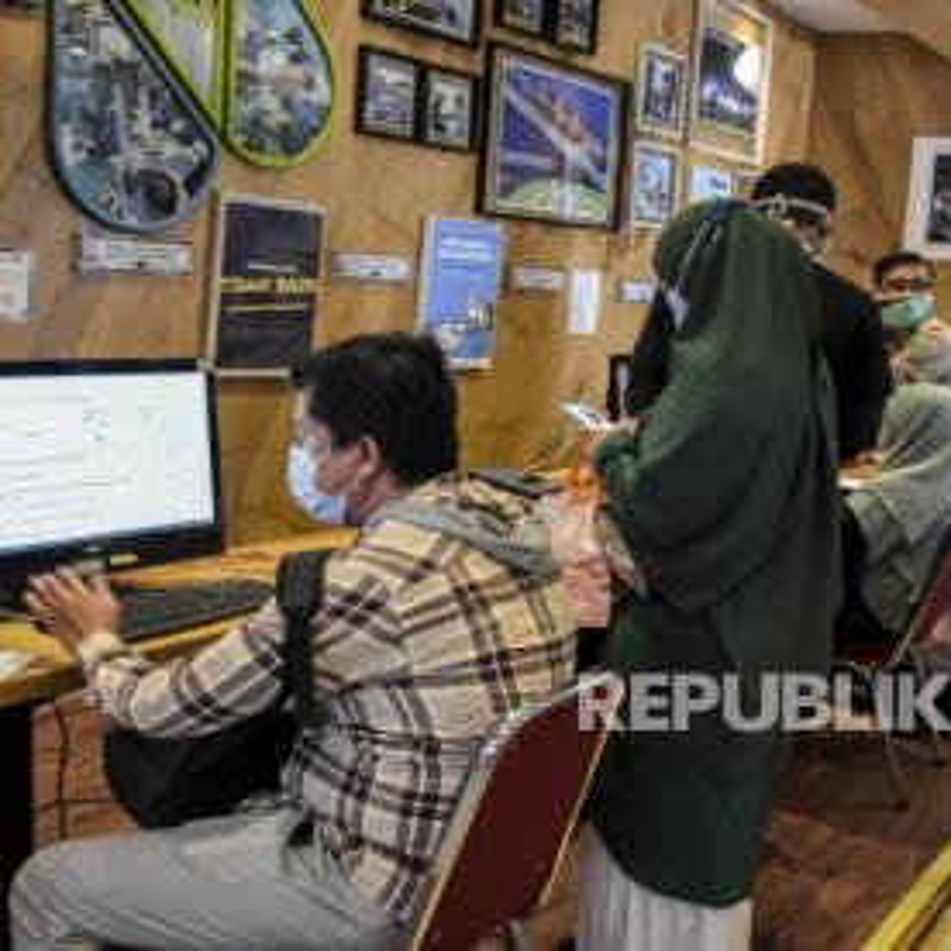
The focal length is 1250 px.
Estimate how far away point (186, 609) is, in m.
1.966
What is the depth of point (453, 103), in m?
3.166
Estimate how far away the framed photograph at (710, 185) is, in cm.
446.1
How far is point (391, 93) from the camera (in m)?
2.941
